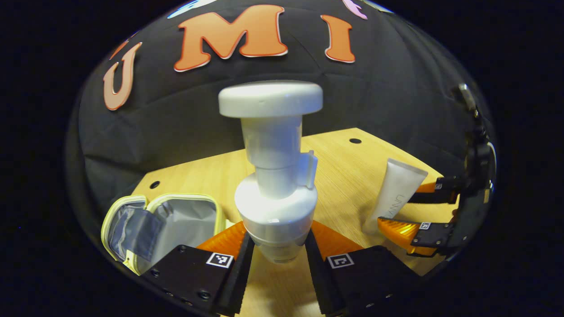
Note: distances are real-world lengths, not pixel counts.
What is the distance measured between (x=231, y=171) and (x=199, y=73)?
1.277ft

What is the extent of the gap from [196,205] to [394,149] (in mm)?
732

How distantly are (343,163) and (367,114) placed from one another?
43.3cm

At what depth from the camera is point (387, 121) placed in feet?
2.226

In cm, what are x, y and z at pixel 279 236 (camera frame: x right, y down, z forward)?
(-0.1, 5.4, 7.7)

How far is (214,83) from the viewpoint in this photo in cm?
36.5

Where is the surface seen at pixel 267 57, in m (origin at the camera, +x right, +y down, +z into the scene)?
(-0.047, -0.378, 0.359)

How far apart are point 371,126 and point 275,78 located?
1.941 feet

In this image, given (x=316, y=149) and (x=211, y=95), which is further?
(x=316, y=149)

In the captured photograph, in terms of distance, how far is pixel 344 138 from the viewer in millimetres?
560

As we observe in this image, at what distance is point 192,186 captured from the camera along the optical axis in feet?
1.290

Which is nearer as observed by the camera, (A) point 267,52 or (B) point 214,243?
(B) point 214,243

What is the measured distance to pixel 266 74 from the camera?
1.313ft

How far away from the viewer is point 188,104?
14.78 inches

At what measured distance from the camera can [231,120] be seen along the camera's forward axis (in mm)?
466

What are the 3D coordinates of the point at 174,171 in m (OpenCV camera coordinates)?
(-0.439, 0.058, 0.464)

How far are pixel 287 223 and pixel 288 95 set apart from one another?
2.72 inches

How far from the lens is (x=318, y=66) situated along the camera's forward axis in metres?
0.419

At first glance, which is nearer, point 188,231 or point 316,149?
point 188,231

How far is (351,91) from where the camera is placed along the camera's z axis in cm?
52.0

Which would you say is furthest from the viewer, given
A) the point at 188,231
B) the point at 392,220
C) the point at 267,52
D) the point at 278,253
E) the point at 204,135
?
the point at 204,135

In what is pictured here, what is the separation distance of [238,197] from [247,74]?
1.512 ft

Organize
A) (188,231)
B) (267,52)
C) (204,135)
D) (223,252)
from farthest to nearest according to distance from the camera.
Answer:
(204,135), (267,52), (188,231), (223,252)
